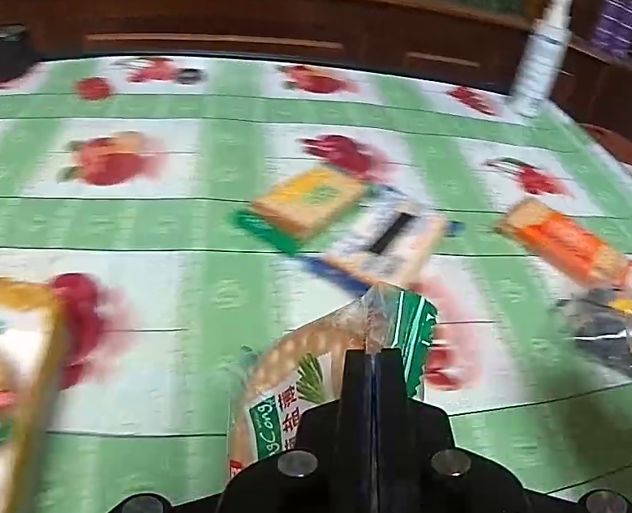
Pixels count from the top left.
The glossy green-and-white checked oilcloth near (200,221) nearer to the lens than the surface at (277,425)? No
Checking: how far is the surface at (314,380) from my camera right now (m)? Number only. 0.138
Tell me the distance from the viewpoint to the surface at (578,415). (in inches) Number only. 10.3
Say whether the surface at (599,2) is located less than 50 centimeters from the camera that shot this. No
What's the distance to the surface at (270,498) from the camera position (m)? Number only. 0.071
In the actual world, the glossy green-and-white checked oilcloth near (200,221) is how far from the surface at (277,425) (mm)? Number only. 234
